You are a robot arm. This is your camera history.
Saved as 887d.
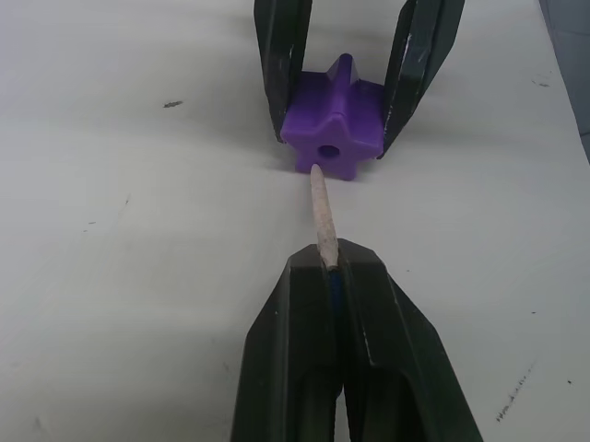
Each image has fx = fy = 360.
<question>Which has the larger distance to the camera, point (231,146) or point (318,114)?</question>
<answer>Between point (231,146) and point (318,114), the object deeper in the scene is point (231,146).</answer>
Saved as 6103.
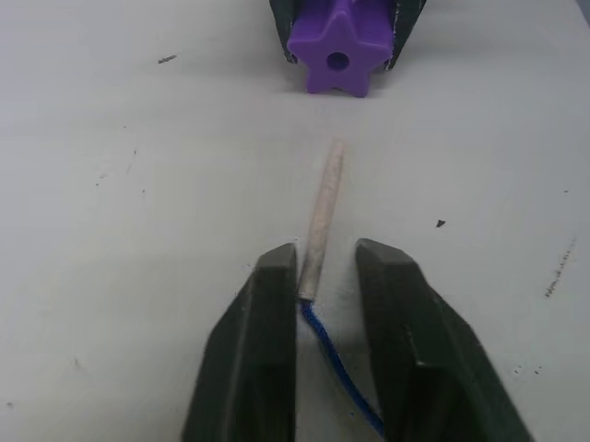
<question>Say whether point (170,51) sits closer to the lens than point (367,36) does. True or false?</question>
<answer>false</answer>
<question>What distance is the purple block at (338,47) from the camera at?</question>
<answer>The z-distance from the camera to the purple block at (338,47) is 0.110 m.</answer>
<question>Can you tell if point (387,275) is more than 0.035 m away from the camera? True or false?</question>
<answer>true</answer>
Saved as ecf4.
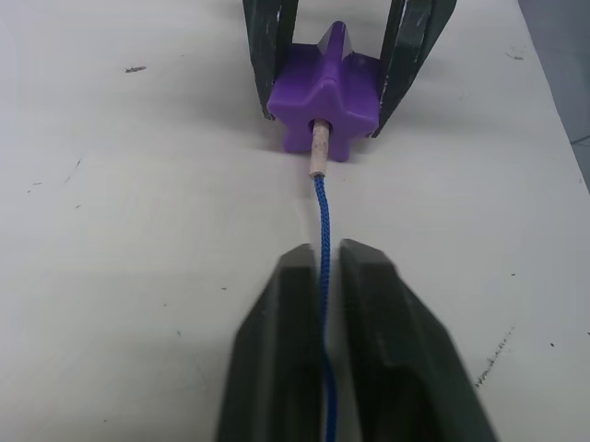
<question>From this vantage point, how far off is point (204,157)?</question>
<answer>Judging by eye, point (204,157) is 0.121 m from the camera.</answer>
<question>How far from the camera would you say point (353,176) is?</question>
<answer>From the viewpoint of this photo, point (353,176) is 0.122 m away.</answer>
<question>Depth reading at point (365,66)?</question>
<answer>The depth at point (365,66) is 0.113 m.</answer>
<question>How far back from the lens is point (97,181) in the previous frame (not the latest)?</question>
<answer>The depth at point (97,181) in the previous frame (not the latest) is 0.118 m.</answer>
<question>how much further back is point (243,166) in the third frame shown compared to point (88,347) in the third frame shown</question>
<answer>Compared with point (88,347) in the third frame shown, point (243,166) in the third frame shown is farther from the lens by 0.031 m.</answer>
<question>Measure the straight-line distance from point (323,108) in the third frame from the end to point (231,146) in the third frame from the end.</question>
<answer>The distance separating point (323,108) in the third frame from the end and point (231,146) in the third frame from the end is roughly 0.043 m.</answer>
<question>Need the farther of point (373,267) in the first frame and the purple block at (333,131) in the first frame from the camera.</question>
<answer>Of point (373,267) in the first frame and the purple block at (333,131) in the first frame, the one sitting further away is the purple block at (333,131) in the first frame.</answer>
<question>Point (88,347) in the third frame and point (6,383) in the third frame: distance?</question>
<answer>The distance of point (88,347) in the third frame from point (6,383) in the third frame is about 0.019 m.</answer>
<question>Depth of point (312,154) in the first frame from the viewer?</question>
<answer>From where the picture was taken, point (312,154) in the first frame is about 0.120 m away.</answer>
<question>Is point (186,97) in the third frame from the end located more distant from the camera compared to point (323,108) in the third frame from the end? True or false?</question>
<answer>true</answer>
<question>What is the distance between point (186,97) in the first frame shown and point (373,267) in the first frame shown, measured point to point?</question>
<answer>Point (373,267) in the first frame shown lies at a distance from point (186,97) in the first frame shown of about 0.114 m.</answer>
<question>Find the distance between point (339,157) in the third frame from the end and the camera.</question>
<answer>From the lens, point (339,157) in the third frame from the end is about 0.120 m away.</answer>
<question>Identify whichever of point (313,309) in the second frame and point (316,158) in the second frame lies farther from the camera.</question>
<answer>Measured from the camera, the farther of point (313,309) in the second frame and point (316,158) in the second frame is point (316,158) in the second frame.</answer>
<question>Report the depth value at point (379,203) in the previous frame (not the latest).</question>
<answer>The picture puts point (379,203) in the previous frame (not the latest) at a depth of 0.108 m.</answer>
